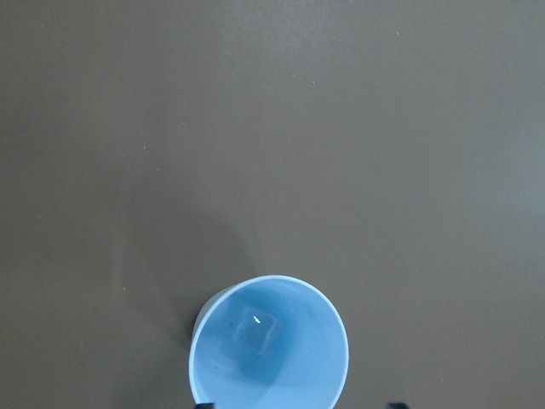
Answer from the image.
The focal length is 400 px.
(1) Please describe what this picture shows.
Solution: The picture shows a light blue cup viewed from above on a plain dark grey surface, with a small, clear, squarish shape visible inside it.
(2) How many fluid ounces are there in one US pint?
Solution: 16 US fluid ounces
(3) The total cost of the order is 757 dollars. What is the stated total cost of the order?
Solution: The total cost of the order is 757 dollars.
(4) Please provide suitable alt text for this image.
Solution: A light blue cup stands on a plain grey surface.
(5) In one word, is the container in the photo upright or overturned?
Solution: Upright
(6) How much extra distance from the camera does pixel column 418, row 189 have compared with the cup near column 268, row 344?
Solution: 6.3 centimeters
